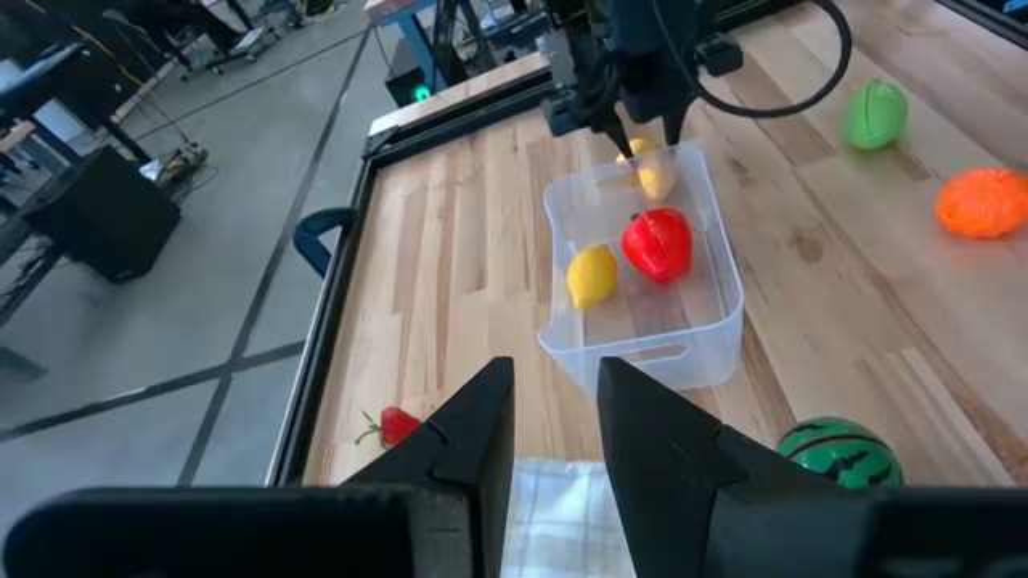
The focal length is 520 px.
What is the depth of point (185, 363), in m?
2.47
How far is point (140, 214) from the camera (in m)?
3.43
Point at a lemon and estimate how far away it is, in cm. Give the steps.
Location: (593, 276)
Edge pixels: (583, 249), (601, 300)
Size in pixels = sqrt((601 - 583)^2 + (300 - 249)^2) = 54 px
Real size: about 5.0 cm
Distance from the camera = focal length * real size / size in pixels = 520 * 5.0 / 54 = 48.1 cm
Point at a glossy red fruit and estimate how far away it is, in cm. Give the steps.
Location: (657, 243)
Edge pixels: (656, 209), (656, 281)
Size in pixels = 281 - 209 = 72 px
Real size: about 6.3 cm
Distance from the camera = focal length * real size / size in pixels = 520 * 6.3 / 72 = 45.5 cm
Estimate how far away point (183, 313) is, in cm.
280.2
